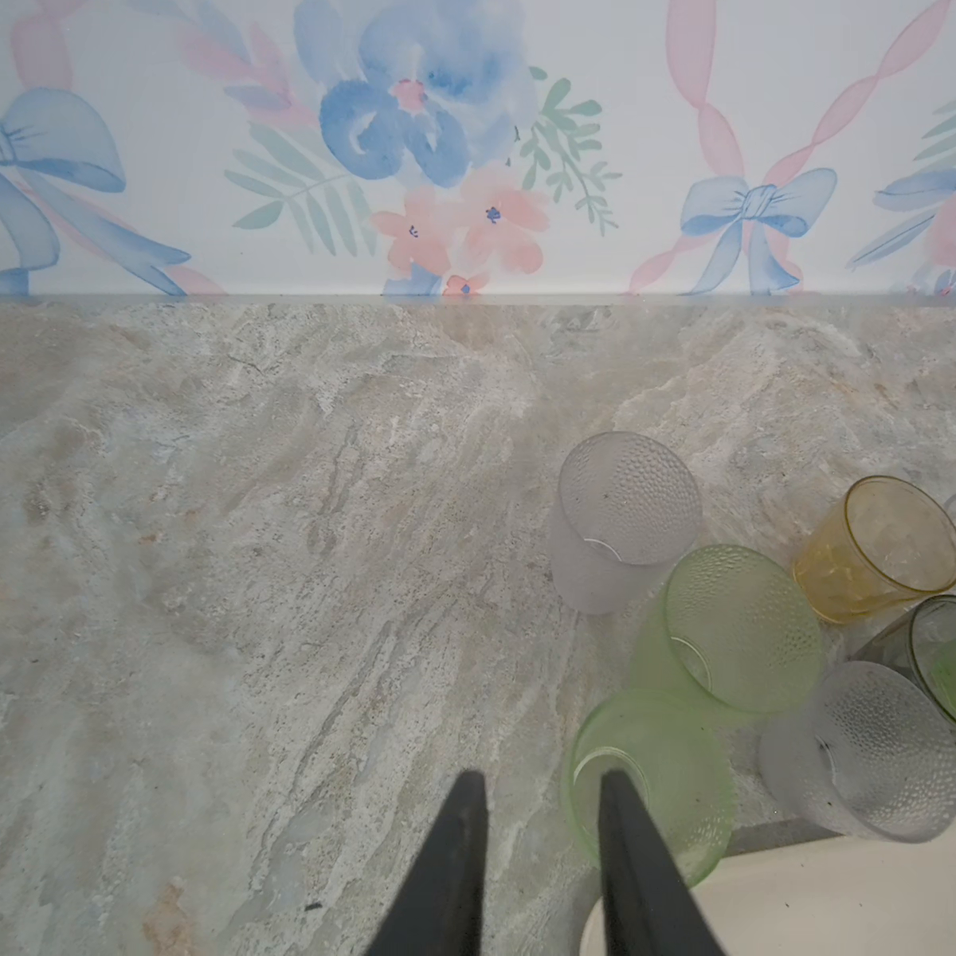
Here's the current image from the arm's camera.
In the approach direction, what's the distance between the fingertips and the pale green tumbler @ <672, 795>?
about 0.12 metres
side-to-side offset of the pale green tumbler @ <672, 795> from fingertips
right: 0.07 metres
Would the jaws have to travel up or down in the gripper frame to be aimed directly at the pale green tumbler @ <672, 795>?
down
